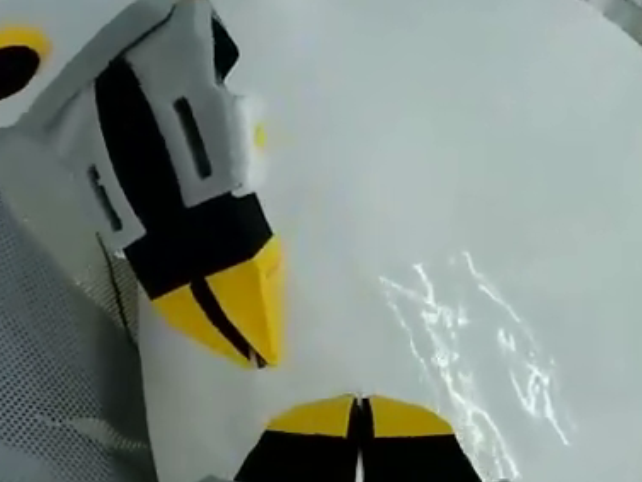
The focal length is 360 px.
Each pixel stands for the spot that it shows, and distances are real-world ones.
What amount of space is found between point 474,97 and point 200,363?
1.276 feet

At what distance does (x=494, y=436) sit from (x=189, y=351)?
0.206 m

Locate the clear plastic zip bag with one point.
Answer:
[479,334]

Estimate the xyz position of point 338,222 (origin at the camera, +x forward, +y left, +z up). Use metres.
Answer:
(0.274, -0.013, 0.014)

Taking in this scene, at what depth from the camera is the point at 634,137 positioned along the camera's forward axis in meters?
0.361

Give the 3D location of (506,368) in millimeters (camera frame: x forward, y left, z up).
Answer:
(212, -125, -90)

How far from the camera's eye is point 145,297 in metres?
0.238

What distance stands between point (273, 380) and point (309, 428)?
5.29 inches

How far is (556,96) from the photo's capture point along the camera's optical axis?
390mm

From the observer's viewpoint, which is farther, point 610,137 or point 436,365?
point 610,137

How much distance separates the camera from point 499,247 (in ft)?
0.862

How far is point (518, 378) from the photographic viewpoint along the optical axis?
0.679 feet

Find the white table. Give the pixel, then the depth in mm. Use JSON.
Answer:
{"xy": [492, 75], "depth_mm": 401}

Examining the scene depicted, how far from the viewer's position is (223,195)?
0.375 ft

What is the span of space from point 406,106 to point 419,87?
0.147ft

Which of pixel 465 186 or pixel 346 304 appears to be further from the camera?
pixel 465 186

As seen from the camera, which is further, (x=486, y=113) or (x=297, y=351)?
(x=486, y=113)

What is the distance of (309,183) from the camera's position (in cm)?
29.4

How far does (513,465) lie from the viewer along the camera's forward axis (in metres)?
0.175
